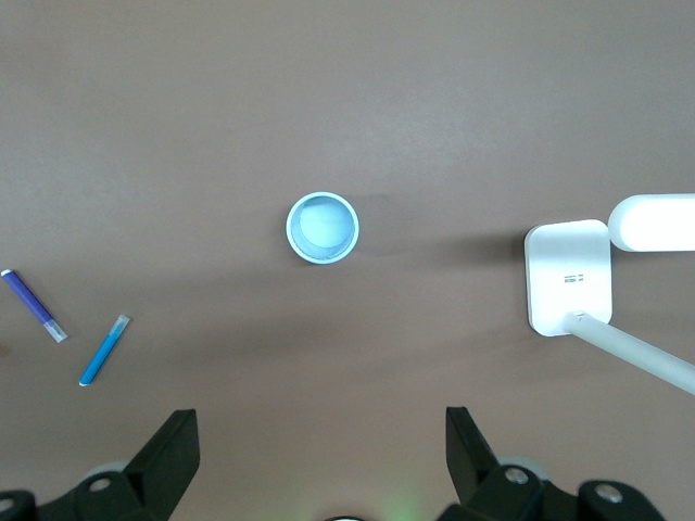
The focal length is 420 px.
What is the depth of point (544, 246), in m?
0.598
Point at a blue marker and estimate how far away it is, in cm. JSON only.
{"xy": [11, 277], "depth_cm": 62.5}
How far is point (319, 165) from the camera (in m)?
0.601
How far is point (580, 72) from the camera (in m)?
0.574
